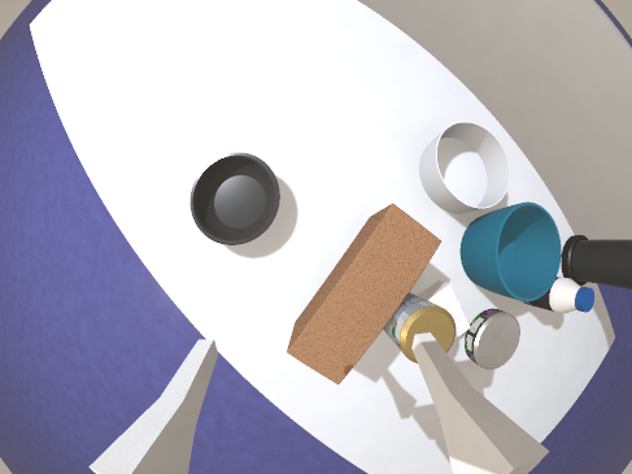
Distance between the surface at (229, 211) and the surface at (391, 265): 212mm
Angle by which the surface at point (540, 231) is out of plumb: 2 degrees
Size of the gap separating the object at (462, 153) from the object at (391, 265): 68mm
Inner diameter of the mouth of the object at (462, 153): 109mm
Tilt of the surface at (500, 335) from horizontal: 0 degrees
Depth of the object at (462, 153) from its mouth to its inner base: 54mm
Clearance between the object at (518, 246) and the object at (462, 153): 8mm
